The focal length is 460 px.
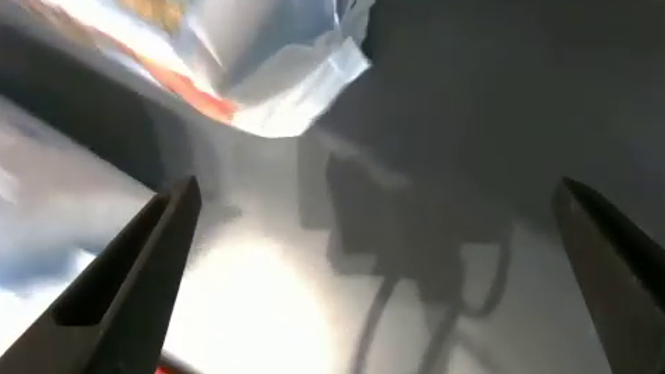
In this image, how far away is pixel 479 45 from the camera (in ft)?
0.687

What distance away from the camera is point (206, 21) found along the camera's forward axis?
118 mm

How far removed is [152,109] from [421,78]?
0.432 feet

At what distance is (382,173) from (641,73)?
12.2 cm

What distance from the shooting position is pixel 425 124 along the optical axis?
8.26 inches

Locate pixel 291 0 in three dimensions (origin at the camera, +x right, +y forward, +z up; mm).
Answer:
(-11, 126, 50)

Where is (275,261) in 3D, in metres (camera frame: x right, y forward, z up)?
(-0.027, 0.214, -0.035)

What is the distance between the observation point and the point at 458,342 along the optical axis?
7.97 inches

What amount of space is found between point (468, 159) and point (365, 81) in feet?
0.193

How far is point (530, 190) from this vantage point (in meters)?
0.204

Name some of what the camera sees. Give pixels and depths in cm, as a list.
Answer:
- wipes pack (242, 42): 12.1 cm

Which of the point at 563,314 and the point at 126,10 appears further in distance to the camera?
the point at 563,314

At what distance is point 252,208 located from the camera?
21.7 centimetres

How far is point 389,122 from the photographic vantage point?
21.1 cm

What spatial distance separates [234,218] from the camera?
0.218m

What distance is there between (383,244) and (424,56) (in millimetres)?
87
